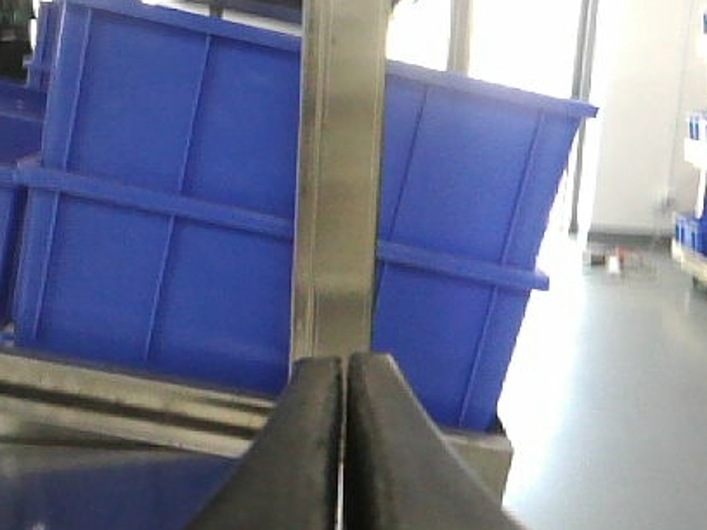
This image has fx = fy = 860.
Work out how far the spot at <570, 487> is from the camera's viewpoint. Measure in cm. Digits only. 270.8
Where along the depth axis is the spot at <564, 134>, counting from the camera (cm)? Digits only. 74.1
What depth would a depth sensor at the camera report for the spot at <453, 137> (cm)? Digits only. 74.4
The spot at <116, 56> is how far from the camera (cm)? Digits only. 72.5
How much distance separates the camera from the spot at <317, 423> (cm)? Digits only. 9.7
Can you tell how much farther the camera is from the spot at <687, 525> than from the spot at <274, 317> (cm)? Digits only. 175.6
